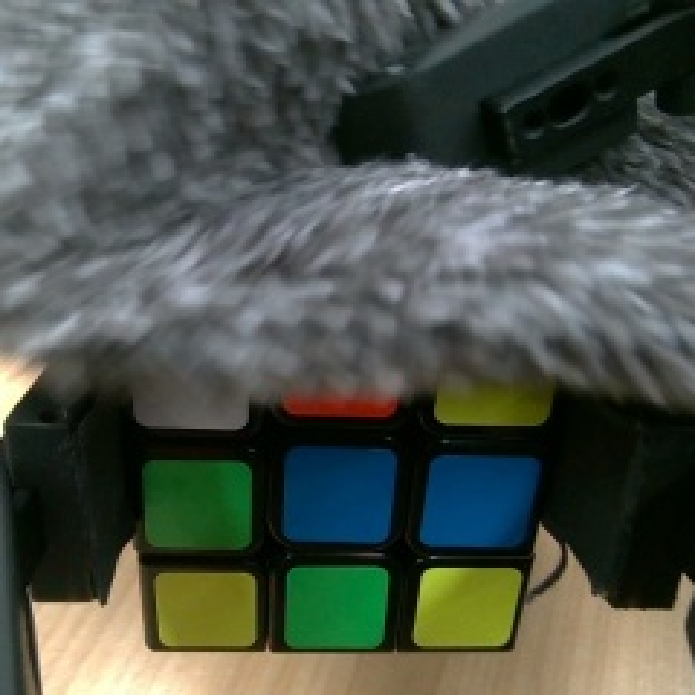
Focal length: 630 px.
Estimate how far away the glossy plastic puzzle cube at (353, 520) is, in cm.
9.4
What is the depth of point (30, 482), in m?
0.07
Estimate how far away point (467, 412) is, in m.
0.09
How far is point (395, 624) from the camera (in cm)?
10.1
